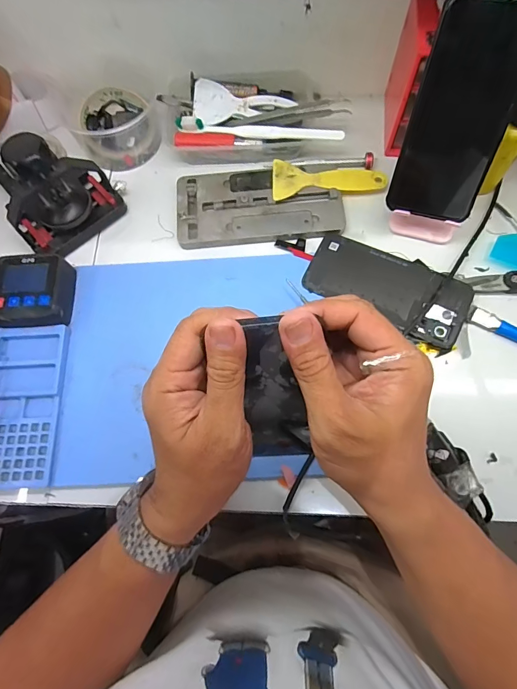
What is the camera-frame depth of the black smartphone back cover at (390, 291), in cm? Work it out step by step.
Opposite edges: (314, 254), (465, 323)
Real size across the line of sight ~ 16.6 cm
Apparent size = sqrt((465 - 314)**2 + (323 - 254)**2) = 166 px
Focal length ~ 390 px
Depth = focal length * real size / apparent size = 390 * 16.6 / 166 = 39.0 cm
